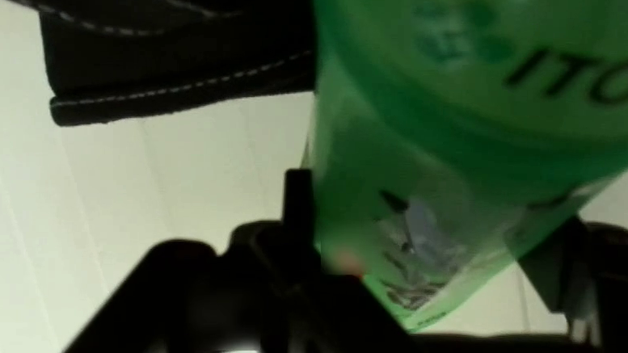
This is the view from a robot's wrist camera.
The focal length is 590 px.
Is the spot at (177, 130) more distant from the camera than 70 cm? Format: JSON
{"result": false}
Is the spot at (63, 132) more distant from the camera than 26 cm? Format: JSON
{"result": true}
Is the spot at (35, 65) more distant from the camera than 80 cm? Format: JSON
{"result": false}
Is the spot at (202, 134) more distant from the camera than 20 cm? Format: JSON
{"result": true}
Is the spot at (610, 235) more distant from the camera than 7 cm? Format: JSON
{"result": true}
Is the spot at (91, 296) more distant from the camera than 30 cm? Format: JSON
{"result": true}
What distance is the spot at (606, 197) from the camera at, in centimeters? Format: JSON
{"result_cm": 33}
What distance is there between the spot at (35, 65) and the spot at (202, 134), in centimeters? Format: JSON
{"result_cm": 15}
